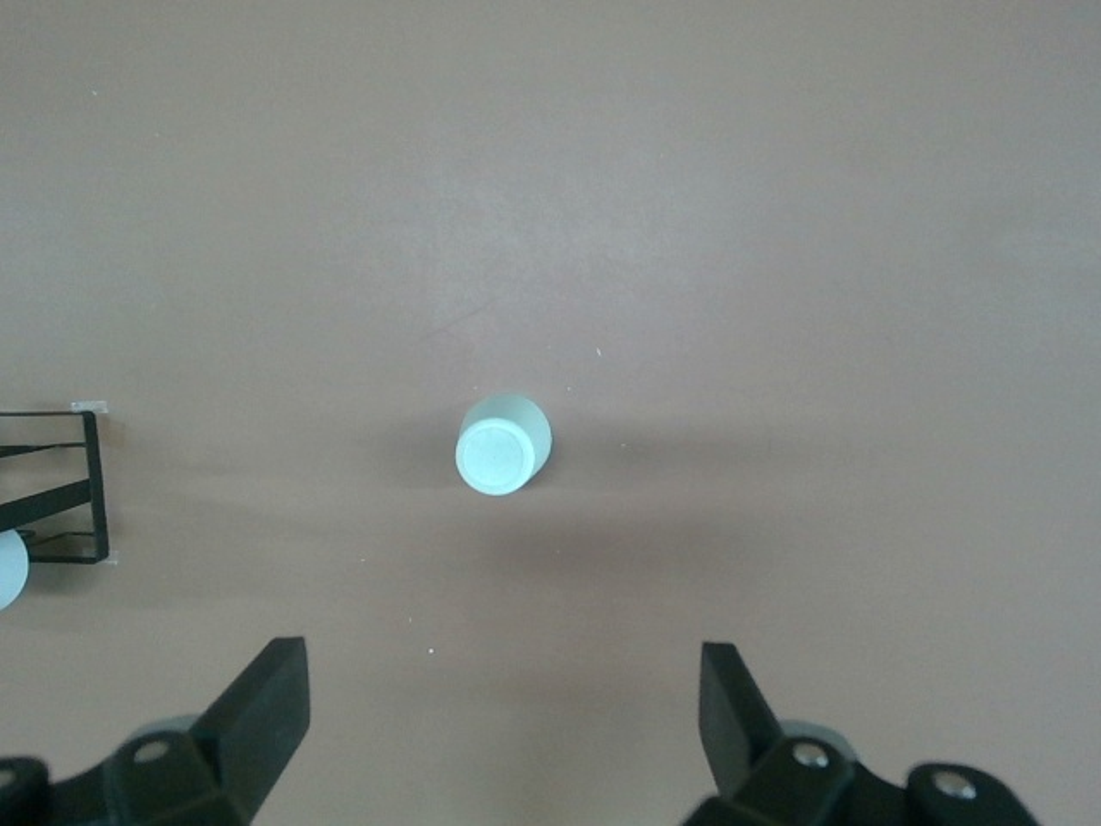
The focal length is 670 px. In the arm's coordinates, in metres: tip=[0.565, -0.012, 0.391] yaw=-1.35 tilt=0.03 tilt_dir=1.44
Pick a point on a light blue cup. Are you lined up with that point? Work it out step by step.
Light blue cup: at (503, 448)
Spot straight below the gripper: (551, 440)
Gap right in the picture ≈ -0.032 m
Gap up in the picture ≈ 0.005 m
Picture right, in the arm's axes = (cos(yaw), sin(yaw)) = (cos(-1.35), sin(-1.35)) = (0.219, -0.976)
Picture up, in the arm's axes = (-sin(yaw), cos(yaw)) = (0.976, 0.219)
Move = gap right × picture right + gap up × picture up = -0.032 × (0.219, -0.976) + 0.005 × (0.976, 0.219) = (-0.002, 0.032) m
Goal = tip + move = (0.565, -0.012) + (-0.002, 0.032) = (0.563, 0.020) m
Length of the move = √((-0.002)² + 0.032²) = 0.032 m
Lined up (within 0.02 m)? 0.032 ≥ 0.02, so no
